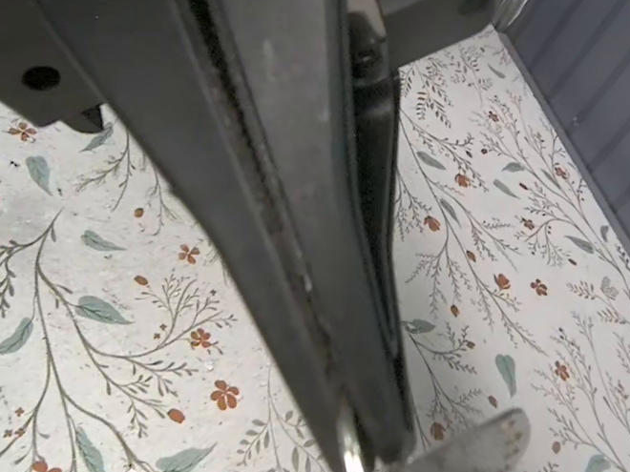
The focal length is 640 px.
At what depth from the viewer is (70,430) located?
35.5cm

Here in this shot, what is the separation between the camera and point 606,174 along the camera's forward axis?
0.708 m

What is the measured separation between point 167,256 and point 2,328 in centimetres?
9.9

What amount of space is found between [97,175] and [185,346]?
12.9 centimetres

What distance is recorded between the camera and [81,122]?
15.6 centimetres

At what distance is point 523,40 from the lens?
836mm

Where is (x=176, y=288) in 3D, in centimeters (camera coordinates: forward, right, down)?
(42.3, -8.3, 2.8)

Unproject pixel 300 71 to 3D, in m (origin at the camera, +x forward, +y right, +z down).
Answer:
(0.085, -0.002, -0.021)

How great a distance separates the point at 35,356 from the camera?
1.213 feet

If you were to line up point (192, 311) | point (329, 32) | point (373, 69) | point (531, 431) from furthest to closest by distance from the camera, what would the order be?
point (531, 431) > point (192, 311) > point (373, 69) > point (329, 32)

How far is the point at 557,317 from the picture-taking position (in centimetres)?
53.3

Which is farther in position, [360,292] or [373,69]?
[373,69]

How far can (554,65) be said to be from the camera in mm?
784

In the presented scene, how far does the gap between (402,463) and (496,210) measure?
525mm

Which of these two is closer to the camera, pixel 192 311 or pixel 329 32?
pixel 329 32

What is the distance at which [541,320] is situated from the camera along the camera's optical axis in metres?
0.523

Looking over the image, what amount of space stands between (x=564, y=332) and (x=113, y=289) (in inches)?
13.76

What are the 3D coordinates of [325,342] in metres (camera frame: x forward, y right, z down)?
(0.088, 0.002, 0.013)

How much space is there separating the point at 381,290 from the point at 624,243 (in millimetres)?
624

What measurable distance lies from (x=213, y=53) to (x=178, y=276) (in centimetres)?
34.5

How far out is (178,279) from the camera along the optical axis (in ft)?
1.401

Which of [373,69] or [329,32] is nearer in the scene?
[329,32]

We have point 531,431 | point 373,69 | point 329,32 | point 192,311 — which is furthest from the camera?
point 531,431
